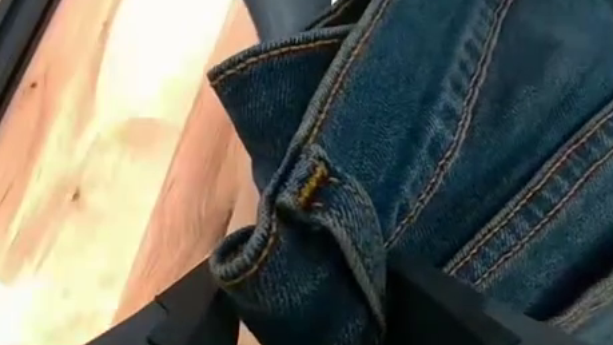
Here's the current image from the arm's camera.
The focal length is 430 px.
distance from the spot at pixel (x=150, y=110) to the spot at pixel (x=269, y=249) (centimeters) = 20.3
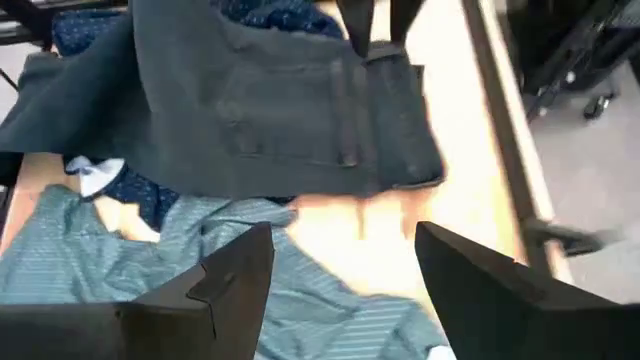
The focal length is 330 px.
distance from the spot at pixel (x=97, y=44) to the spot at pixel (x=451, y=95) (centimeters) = 48.1
